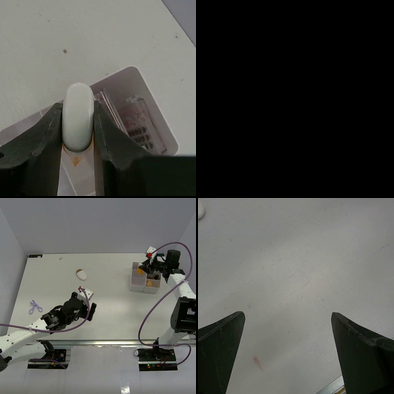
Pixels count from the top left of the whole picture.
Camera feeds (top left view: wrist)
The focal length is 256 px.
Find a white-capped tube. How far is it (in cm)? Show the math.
Position in the image: (78, 107)
Edges: (75, 152), (80, 82)
Span in the image = sqrt((80 - 75)^2 + (152 - 82)^2) = 70 px
Real span: about 3.6 cm
Distance = focal length * real span / span in the image = 256 * 3.6 / 70 = 13.2 cm
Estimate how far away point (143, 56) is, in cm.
42.2
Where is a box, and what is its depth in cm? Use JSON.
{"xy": [133, 79], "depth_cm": 25.6}
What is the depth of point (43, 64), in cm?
37.0
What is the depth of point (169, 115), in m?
0.399
